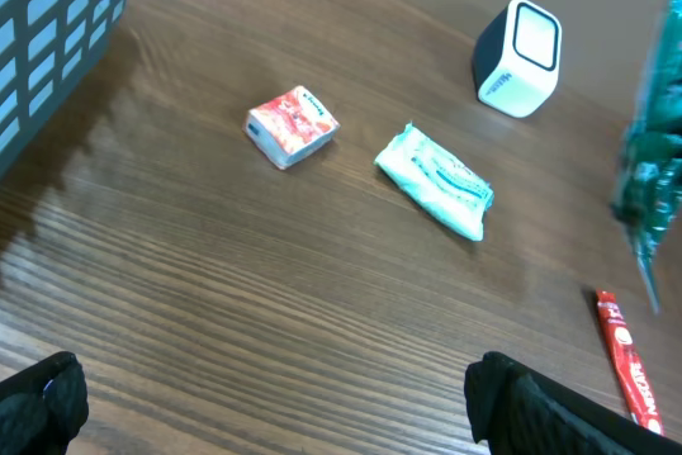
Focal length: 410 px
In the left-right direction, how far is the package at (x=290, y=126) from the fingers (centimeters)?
right 0.7 cm
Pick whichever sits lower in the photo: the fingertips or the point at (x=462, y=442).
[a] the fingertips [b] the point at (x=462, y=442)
b
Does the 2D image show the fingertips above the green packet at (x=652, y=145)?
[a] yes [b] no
b
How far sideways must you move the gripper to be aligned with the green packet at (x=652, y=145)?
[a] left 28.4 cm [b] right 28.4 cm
b
